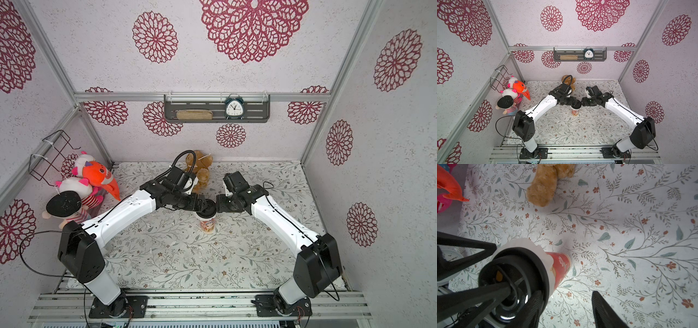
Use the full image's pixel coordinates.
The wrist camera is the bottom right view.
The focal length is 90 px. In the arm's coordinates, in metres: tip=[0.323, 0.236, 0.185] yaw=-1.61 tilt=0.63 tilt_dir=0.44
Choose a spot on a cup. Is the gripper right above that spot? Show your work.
Cup: pixel (561, 266)
Spot straight below the gripper: (586, 269)
Error right in the image ≈ -0.040 m
Error up in the image ≈ 0.017 m
Image right, in the arm's axes = (cos(yaw), sin(yaw)) = (cos(-1.61), sin(-1.61)) = (-0.039, -0.999)
Image up, in the arm's axes = (-sin(yaw), cos(yaw)) = (0.999, -0.039)
Move = error right × image right + error up × image up = -0.040 × (-0.039, -0.999) + 0.017 × (0.999, -0.039) = (0.019, 0.039) m
Goal = tip + move = (0.323, 0.236) + (0.019, 0.039) = (0.342, 0.275) m
Length of the move = √(0.019² + 0.039²) = 0.043 m
Lined up (within 0.02 m)? 0.043 ≥ 0.02, so no
